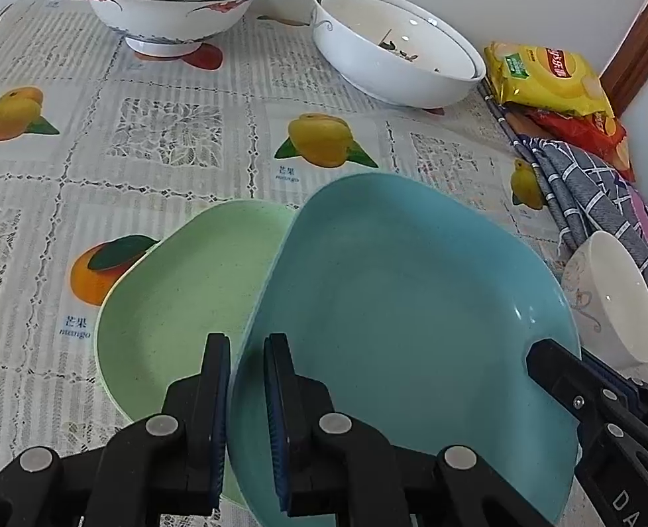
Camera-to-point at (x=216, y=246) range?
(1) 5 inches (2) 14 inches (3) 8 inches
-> 3
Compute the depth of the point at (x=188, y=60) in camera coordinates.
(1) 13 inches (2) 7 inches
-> 1
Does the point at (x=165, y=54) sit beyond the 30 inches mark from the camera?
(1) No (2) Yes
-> 1
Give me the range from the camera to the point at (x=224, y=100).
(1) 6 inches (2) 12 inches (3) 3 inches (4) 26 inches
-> 2
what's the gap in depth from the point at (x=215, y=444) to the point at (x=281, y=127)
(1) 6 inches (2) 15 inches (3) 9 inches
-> 3
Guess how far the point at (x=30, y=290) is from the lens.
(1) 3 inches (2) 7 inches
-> 2
